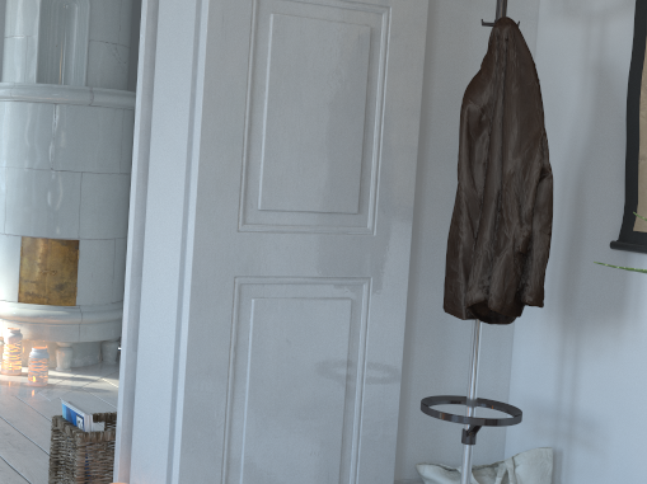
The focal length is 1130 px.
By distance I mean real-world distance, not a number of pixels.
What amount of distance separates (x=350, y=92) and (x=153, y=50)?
0.55 m

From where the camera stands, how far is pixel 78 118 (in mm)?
5130

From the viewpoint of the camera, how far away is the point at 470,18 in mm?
3256

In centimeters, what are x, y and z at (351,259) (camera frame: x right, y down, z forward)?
(7, 5, 300)

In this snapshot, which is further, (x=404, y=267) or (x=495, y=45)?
(x=404, y=267)

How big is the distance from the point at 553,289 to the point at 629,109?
57 centimetres

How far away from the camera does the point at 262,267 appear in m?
2.85

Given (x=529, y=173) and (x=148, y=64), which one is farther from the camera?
(x=148, y=64)

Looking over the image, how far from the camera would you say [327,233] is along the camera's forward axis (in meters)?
2.96

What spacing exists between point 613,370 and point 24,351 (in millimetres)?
3055

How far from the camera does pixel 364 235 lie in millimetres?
3018

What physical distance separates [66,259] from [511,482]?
268 centimetres

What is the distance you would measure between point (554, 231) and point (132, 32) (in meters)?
3.26

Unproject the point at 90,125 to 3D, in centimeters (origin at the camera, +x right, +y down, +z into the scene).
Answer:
(-108, -55, 516)

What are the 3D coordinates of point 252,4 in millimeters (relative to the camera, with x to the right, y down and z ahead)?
(-175, -587, 2765)

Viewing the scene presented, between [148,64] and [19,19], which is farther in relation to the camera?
[19,19]

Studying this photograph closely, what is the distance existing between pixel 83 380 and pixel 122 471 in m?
2.05

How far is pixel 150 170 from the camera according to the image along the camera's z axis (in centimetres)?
297

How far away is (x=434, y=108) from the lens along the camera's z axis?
3.21m

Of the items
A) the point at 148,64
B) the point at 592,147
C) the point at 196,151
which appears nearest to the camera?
the point at 196,151

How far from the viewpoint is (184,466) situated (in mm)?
2785

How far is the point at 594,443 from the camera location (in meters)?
3.20

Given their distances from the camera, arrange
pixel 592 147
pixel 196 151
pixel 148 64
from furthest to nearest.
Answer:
pixel 592 147
pixel 148 64
pixel 196 151
